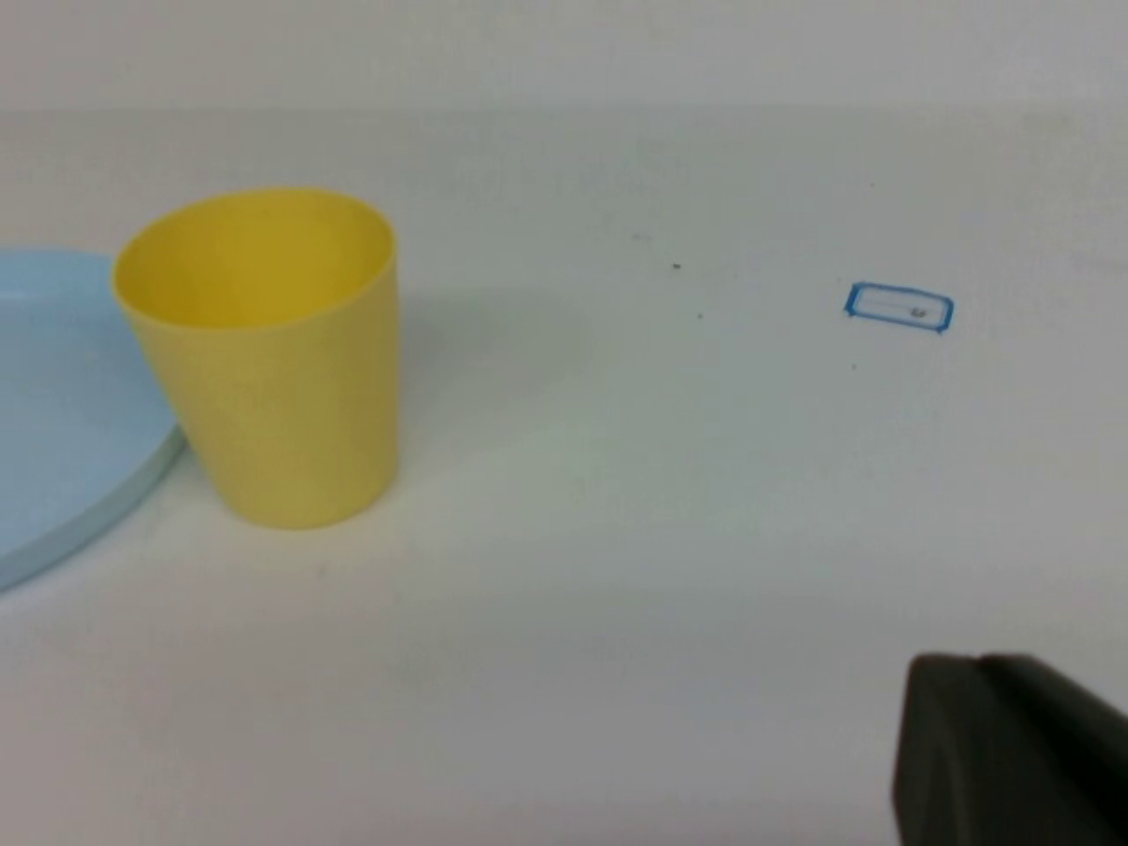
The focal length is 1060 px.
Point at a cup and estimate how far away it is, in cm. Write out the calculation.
Pixel: (256, 295)
Edge pixels: (256, 191), (256, 522)
Apparent size = 522 - 191 = 331 px
True size ≈ 10.2 cm
Depth = focal length · true size / apparent size = 1060 · 10.2 / 331 = 32.7 cm
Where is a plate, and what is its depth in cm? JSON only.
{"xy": [89, 432], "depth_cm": 35.5}
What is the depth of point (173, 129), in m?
0.53
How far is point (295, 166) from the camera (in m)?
0.49
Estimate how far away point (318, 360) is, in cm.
27.6
